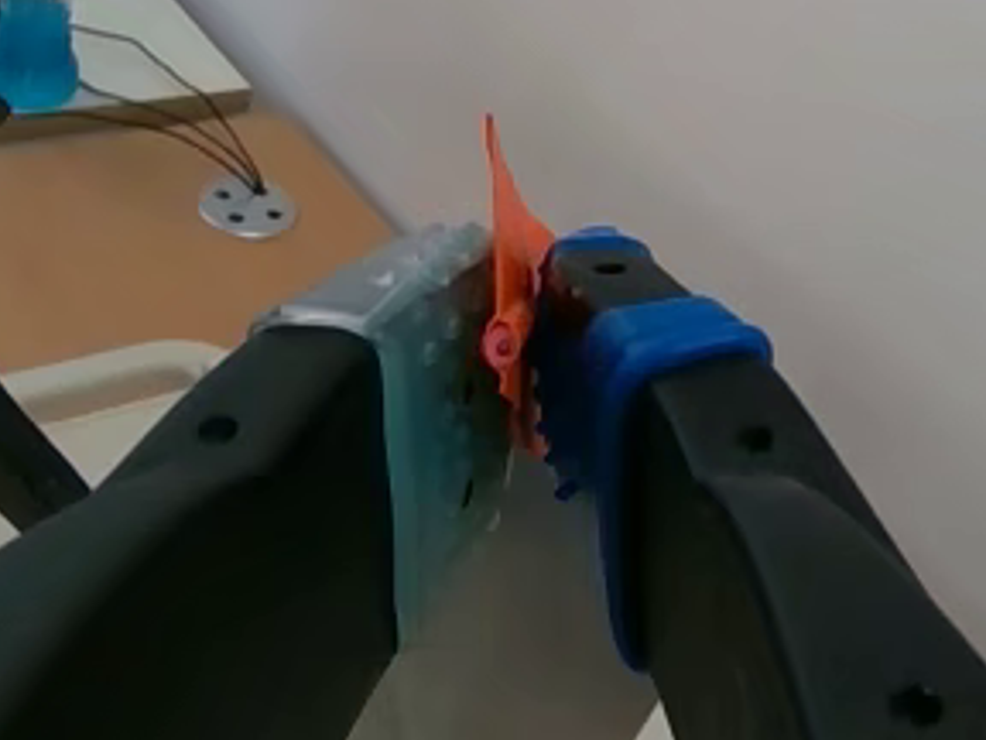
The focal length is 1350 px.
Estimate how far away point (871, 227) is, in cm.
74.3
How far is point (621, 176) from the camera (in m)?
0.876
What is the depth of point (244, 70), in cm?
119.4
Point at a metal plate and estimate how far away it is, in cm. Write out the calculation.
Pixel: (244, 214)
Endpoints: (204, 201), (295, 217)
Span in the image = sqrt((295 - 204)^2 + (217 - 201)^2) = 92 px
Real span ≈ 6.9 cm
Depth = focal length * real span / span in the image = 1350 * 6.9 / 92 = 101.2 cm
